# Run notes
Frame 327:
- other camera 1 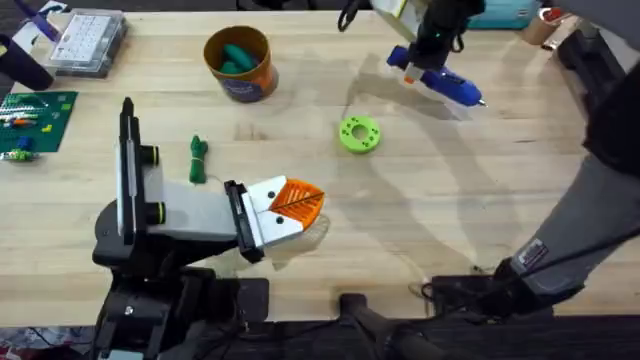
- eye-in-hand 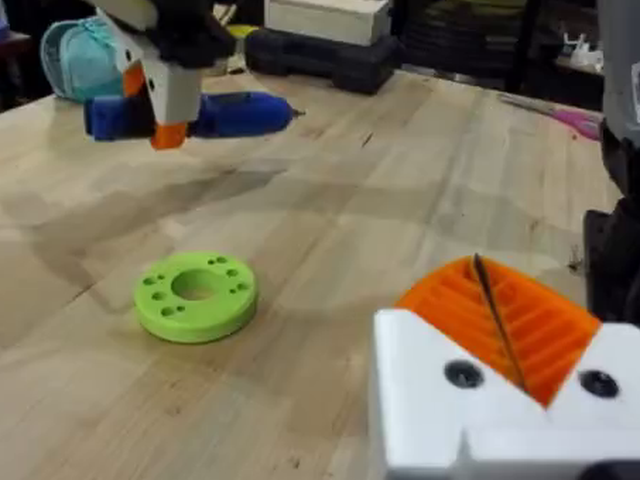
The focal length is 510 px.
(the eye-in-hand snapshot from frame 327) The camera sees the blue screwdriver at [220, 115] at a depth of 50.3 centimeters.
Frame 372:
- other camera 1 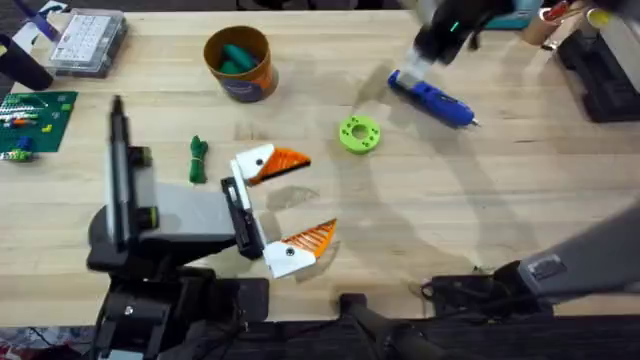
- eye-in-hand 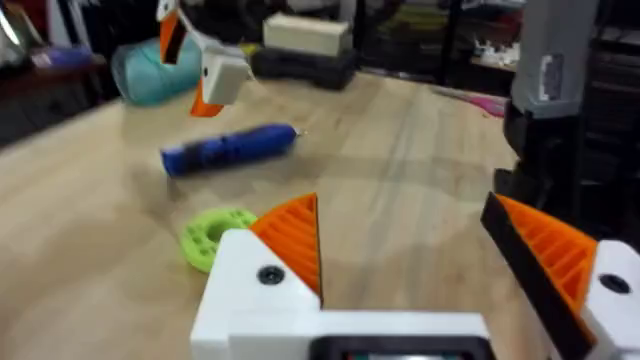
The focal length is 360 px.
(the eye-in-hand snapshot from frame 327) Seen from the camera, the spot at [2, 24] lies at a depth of 126.9 centimeters.
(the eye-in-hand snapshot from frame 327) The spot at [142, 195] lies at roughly 53.1 centimeters from the camera.
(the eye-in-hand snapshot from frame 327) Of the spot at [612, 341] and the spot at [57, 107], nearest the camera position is the spot at [612, 341].
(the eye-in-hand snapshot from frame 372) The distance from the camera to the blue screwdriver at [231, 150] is 52.9 centimeters.
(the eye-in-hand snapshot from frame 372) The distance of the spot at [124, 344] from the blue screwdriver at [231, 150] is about 28.9 centimeters.
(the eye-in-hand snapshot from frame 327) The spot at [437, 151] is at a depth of 67.0 centimeters.
